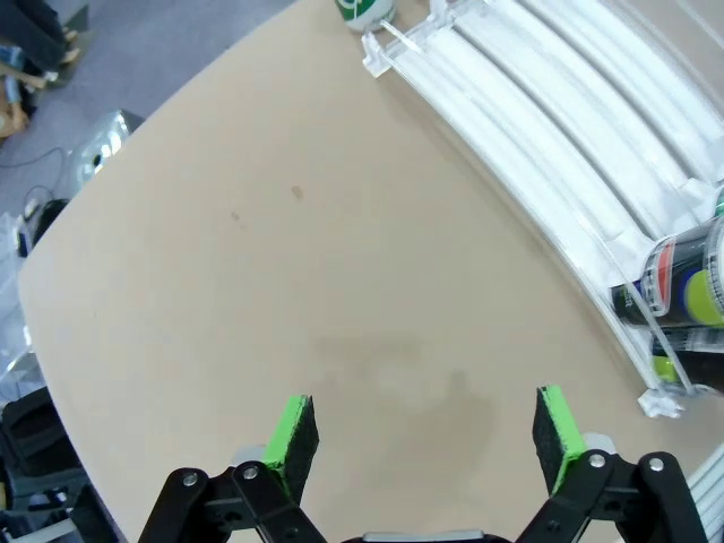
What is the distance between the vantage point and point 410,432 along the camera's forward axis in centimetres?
29.1

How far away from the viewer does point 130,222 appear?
35.8cm

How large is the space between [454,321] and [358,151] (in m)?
0.15

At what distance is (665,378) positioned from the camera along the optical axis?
23.4 centimetres

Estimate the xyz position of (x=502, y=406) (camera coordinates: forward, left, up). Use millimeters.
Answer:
(281, -104, -96)

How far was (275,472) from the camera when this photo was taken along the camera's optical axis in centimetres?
10.5

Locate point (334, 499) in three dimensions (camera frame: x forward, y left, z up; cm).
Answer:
(29.5, 2.2, -17.9)

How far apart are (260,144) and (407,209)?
14.2 centimetres

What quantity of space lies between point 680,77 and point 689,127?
6.0 cm

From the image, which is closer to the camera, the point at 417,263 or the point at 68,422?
the point at 417,263

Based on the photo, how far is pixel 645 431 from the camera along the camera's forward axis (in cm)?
25.6

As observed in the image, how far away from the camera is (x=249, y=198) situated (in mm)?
334

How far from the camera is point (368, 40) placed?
0.961 feet

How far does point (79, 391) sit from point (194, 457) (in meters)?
0.16

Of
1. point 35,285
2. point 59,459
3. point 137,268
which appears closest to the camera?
point 137,268

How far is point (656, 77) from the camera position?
10.69 inches

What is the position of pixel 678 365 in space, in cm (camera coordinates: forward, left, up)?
(19.0, -19.0, -5.4)

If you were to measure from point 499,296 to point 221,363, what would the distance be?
0.748 feet

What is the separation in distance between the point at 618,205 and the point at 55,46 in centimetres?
253.4

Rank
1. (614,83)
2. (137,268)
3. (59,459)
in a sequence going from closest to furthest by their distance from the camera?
1. (614,83)
2. (137,268)
3. (59,459)

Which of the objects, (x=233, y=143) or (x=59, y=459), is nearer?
(x=233, y=143)

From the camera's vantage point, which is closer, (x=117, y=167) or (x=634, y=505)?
(x=634, y=505)

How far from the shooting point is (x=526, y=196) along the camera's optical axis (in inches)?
11.20
